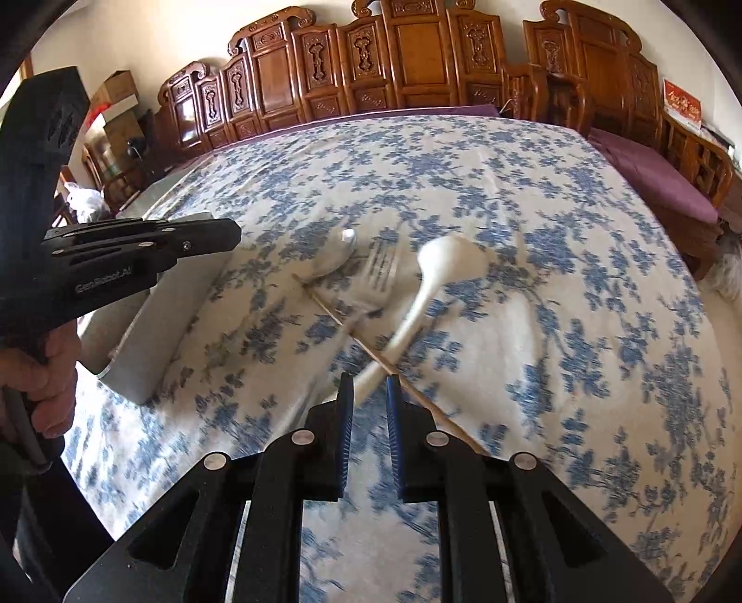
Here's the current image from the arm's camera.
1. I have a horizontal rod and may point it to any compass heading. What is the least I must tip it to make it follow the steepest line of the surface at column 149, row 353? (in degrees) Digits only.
89
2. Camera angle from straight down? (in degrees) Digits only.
41
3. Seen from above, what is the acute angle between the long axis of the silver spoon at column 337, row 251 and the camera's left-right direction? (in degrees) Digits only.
68
